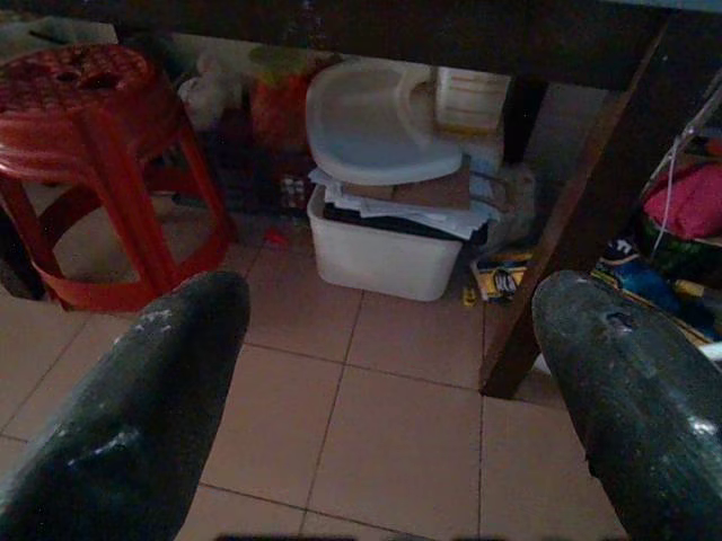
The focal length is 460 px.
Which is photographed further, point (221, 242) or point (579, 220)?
point (221, 242)

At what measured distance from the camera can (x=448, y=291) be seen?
1.004 meters

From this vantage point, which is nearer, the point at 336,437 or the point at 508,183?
the point at 336,437

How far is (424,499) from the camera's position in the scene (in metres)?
0.738

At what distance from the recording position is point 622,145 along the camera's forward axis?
463 mm

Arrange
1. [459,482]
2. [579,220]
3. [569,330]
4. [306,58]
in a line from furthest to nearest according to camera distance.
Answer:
[306,58] > [459,482] > [579,220] > [569,330]

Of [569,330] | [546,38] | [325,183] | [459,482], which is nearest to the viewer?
[569,330]

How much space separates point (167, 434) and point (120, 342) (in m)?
0.016

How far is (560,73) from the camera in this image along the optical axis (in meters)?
0.435

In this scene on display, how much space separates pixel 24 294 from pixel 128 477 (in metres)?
1.088

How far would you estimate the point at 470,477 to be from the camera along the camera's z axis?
764 mm

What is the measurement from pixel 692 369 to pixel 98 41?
1.222m

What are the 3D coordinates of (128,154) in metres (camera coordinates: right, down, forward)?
(-0.354, -0.171, 0.677)

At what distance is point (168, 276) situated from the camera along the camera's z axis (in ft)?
2.680

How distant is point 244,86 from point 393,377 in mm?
711

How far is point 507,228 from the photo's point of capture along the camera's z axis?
0.923 meters

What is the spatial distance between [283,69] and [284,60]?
2.3cm

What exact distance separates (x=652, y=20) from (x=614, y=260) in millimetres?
490

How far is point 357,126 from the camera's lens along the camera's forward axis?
36.78 inches

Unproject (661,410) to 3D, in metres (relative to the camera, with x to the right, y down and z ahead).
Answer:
(0.039, 0.019, 0.061)

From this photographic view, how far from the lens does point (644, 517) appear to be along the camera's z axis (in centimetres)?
6.4

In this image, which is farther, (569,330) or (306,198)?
(306,198)

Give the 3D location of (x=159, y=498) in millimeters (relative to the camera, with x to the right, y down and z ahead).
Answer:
(-28, 31, 62)
